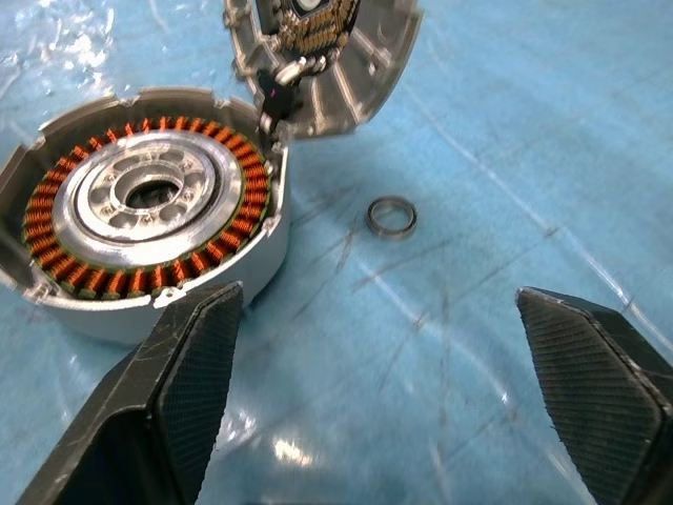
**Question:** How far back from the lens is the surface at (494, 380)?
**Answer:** 131 millimetres or so.

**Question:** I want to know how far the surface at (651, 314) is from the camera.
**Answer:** Depth: 147 millimetres.

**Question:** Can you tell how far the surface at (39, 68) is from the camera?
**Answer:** 232 millimetres, roughly.

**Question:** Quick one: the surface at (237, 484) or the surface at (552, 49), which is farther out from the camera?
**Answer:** The surface at (552, 49) is further away.

